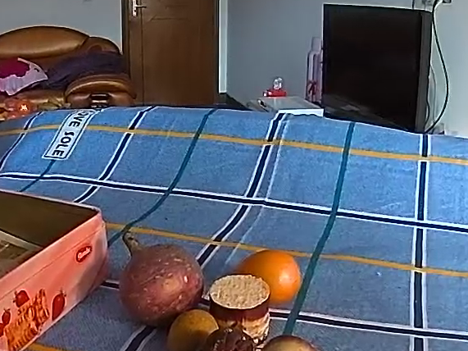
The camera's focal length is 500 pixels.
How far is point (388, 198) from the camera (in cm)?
44.4
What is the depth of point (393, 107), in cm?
175.2
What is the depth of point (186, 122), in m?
0.538
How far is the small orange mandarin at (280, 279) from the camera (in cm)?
31.4
